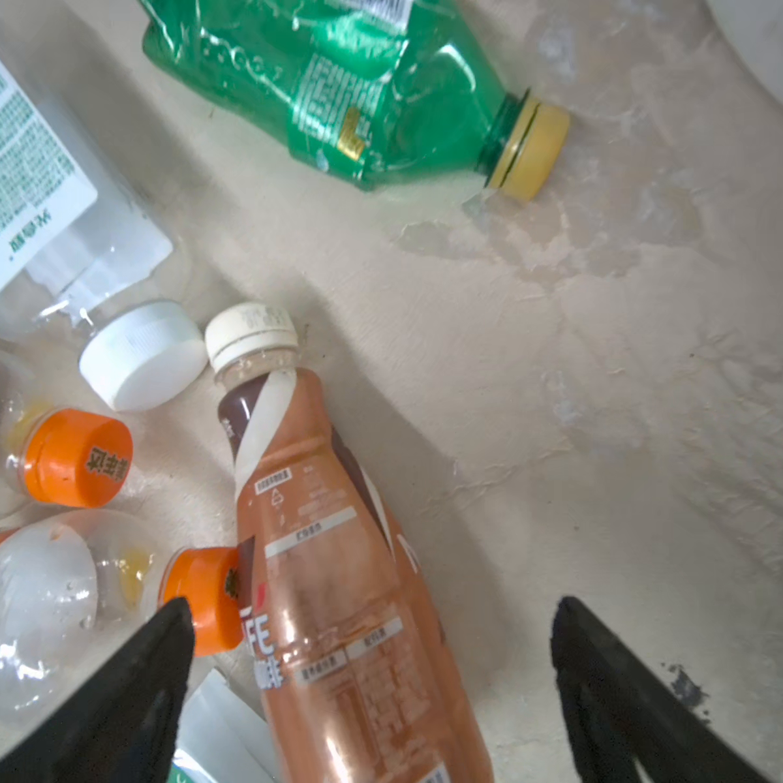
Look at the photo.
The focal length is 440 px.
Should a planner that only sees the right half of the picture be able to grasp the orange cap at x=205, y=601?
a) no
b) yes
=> a)
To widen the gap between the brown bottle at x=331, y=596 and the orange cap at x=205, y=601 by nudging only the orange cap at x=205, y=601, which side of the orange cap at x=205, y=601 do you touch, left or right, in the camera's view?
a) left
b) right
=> b)
